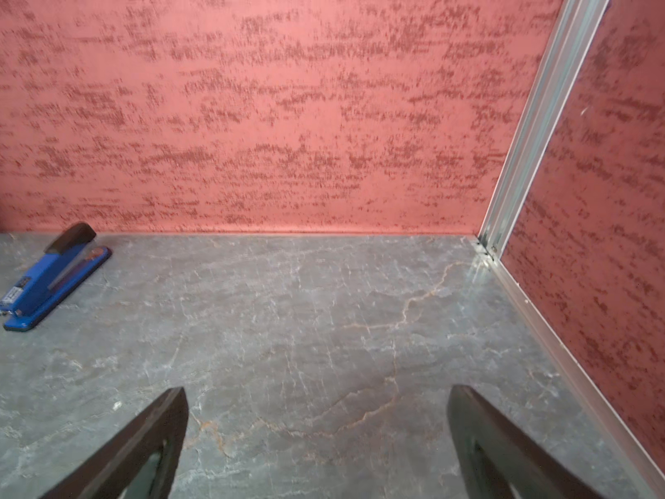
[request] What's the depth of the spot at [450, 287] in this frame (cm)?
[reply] It's roughly 40.7cm from the lens.
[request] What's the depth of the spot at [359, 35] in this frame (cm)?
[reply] It's roughly 36.7cm from the lens.
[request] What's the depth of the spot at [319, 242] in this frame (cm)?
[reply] It's roughly 47.9cm from the lens.
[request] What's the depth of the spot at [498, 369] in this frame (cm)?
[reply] It's roughly 31.1cm from the lens.
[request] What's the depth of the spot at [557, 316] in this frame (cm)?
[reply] It's roughly 41.1cm from the lens.
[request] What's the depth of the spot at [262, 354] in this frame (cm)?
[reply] It's roughly 30.7cm from the lens.
